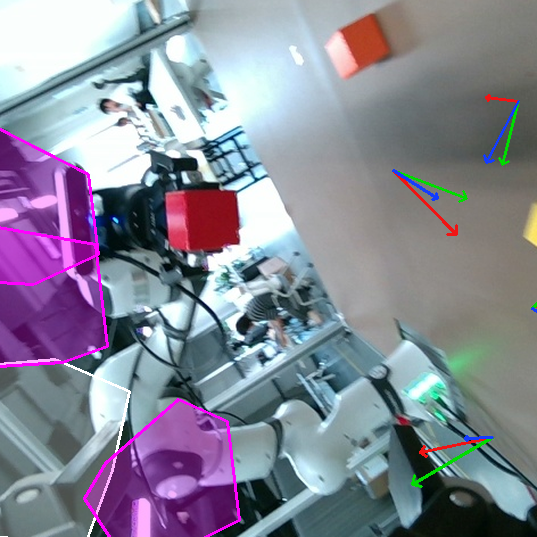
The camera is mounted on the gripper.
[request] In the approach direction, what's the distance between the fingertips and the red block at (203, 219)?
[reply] 21.9 centimetres
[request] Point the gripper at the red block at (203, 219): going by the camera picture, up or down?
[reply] up
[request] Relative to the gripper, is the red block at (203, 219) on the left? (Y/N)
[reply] Y
